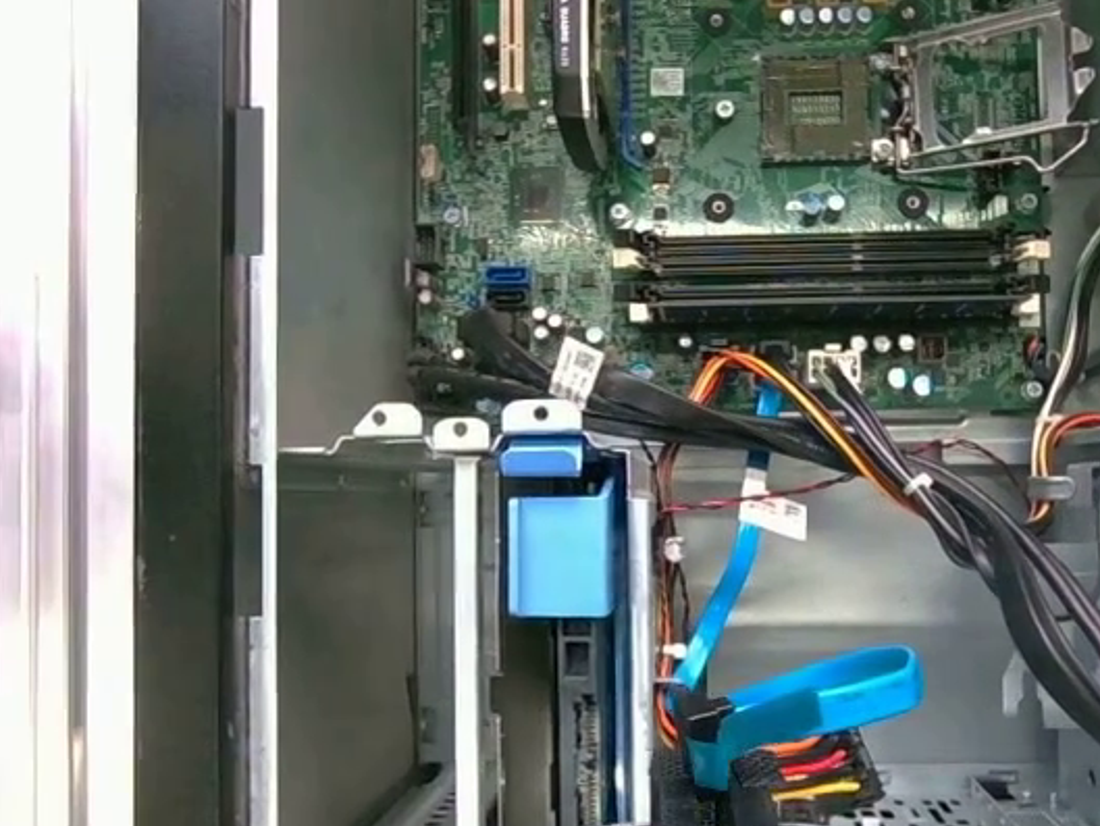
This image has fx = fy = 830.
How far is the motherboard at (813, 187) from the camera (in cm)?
32.3
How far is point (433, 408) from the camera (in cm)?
32.2
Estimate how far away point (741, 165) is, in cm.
32.2
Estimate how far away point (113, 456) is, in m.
0.166
